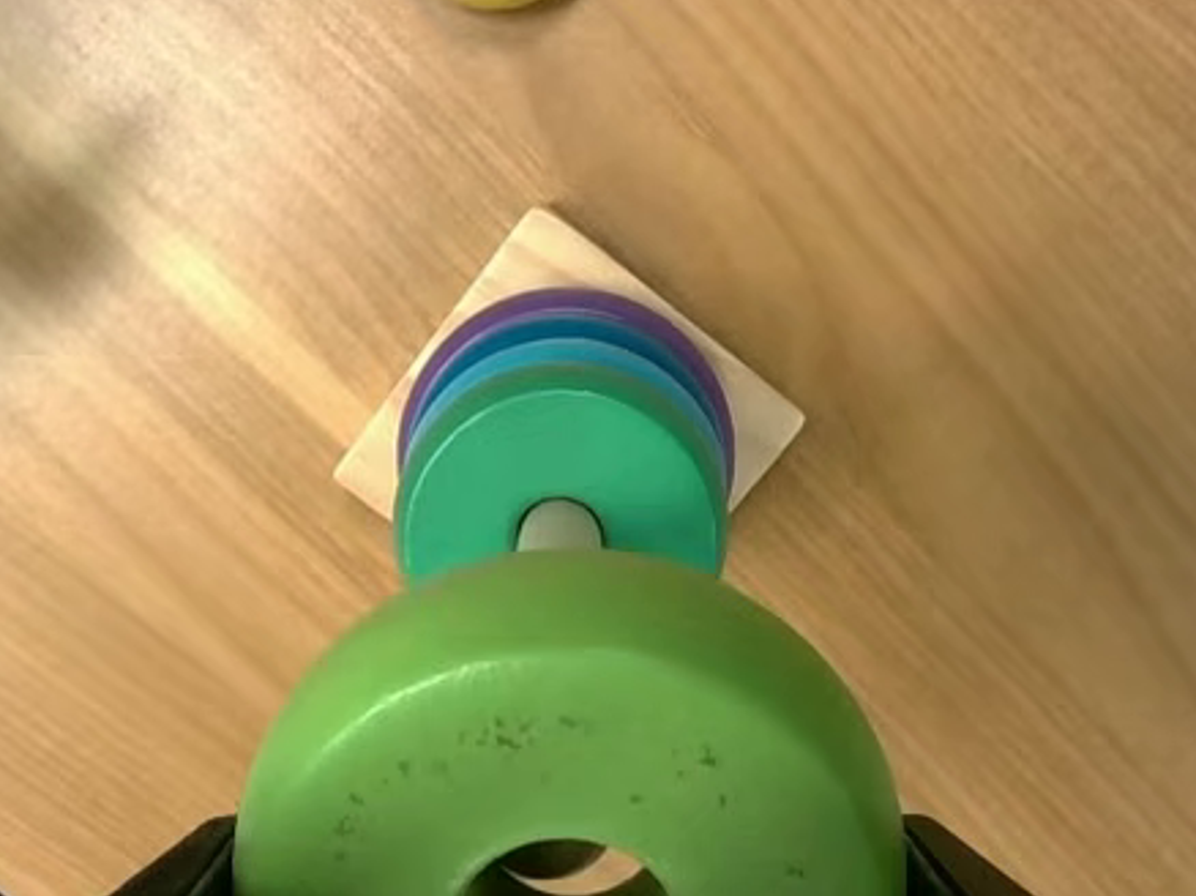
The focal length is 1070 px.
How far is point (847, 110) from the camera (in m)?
0.26
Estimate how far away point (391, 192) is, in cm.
26.2
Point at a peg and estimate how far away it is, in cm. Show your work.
Position in the image: (561, 528)
Edge pixels: (520, 525), (599, 525)
Span in the image = 599 − 520 = 79 px
Actual span ≈ 1.3 cm
Distance from the camera = focal length × actual span ÷ span in the image = 1070 × 1.3 ÷ 79 = 17.6 cm
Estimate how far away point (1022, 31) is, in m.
0.25
